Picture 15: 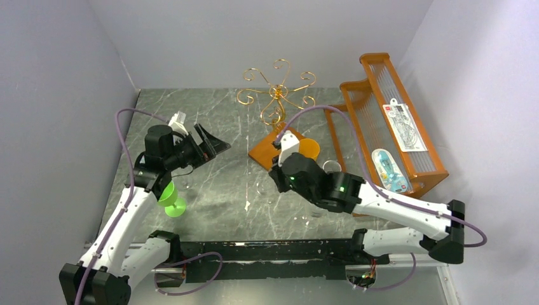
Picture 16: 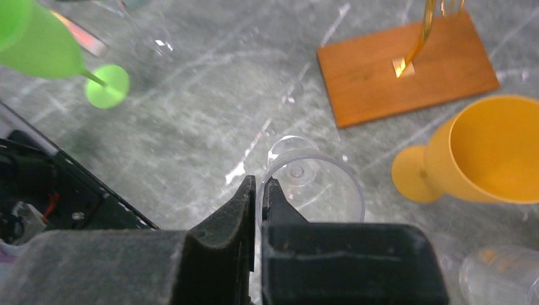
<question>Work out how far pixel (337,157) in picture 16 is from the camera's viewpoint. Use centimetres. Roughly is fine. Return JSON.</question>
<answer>{"estimate_cm": 37}</answer>
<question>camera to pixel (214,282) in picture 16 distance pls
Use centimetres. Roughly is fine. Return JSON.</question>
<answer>{"estimate_cm": 5}</answer>
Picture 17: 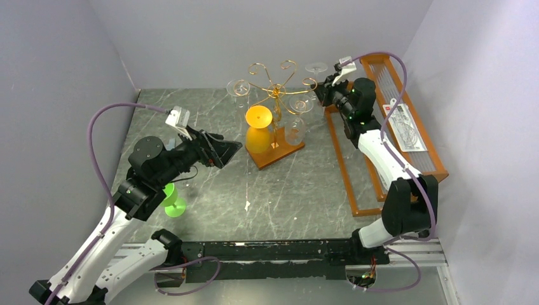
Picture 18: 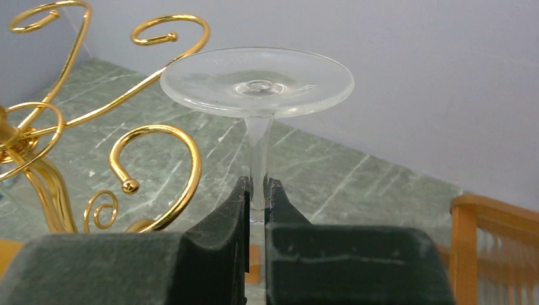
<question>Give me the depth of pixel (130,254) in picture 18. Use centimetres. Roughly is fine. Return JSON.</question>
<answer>{"estimate_cm": 3}</answer>
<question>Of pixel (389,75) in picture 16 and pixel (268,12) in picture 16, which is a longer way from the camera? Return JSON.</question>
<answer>{"estimate": "pixel (268,12) in picture 16"}</answer>
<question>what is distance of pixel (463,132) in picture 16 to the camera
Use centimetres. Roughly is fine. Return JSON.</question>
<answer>{"estimate_cm": 25}</answer>
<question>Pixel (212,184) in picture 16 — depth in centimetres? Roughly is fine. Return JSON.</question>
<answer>{"estimate_cm": 39}</answer>
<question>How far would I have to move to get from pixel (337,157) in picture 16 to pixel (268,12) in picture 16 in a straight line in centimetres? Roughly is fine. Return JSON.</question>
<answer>{"estimate_cm": 25}</answer>
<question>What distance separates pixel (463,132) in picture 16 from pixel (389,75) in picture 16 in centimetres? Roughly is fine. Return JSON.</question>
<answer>{"estimate_cm": 14}</answer>
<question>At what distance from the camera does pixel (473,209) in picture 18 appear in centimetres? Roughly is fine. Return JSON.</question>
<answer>{"estimate_cm": 27}</answer>
